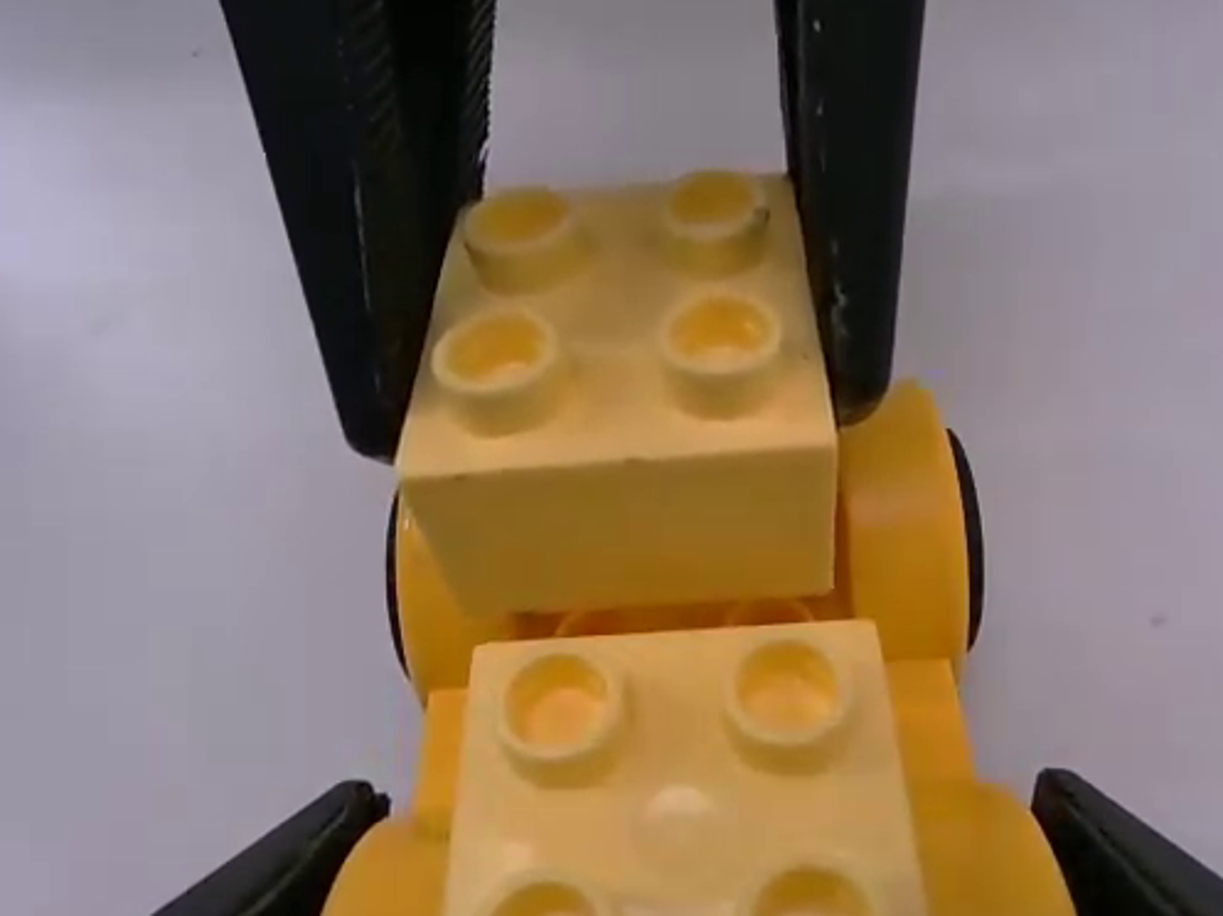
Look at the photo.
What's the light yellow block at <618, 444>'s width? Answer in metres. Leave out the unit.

0.032

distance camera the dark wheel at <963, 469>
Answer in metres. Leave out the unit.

0.105

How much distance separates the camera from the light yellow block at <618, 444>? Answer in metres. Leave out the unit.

0.072

